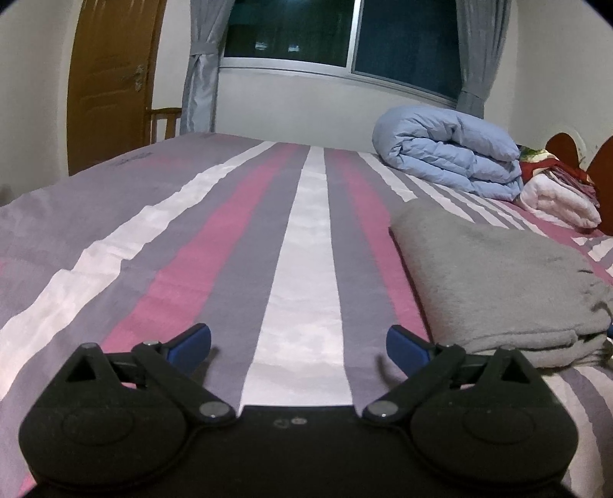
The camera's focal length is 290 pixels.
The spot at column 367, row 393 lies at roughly 14 cm from the camera.
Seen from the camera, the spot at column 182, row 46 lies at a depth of 125 cm.
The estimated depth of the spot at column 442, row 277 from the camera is 20 cm.
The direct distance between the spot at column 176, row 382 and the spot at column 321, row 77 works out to 176 cm.
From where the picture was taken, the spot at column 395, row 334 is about 13 cm away.
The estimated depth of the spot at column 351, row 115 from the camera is 152 cm.
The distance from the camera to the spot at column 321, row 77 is 142 cm.
